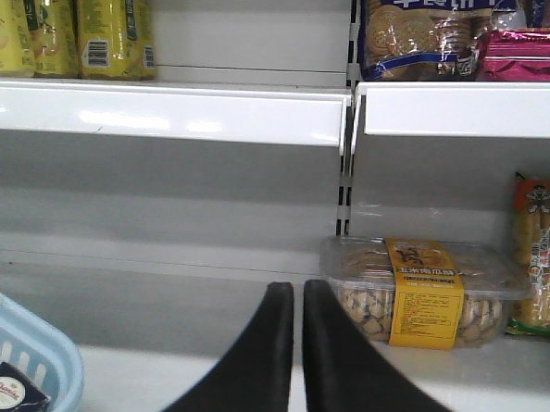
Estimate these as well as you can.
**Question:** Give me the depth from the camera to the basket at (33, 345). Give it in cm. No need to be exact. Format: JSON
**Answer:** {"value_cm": 35}

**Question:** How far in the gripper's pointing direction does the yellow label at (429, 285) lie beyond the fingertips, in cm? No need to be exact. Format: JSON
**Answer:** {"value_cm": 33}

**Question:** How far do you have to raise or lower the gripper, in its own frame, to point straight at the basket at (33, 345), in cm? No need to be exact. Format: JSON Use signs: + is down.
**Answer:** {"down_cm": 15}

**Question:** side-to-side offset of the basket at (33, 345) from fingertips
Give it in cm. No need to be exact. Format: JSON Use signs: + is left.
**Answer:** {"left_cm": 19}

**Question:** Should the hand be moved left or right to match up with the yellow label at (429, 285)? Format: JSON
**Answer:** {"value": "right"}

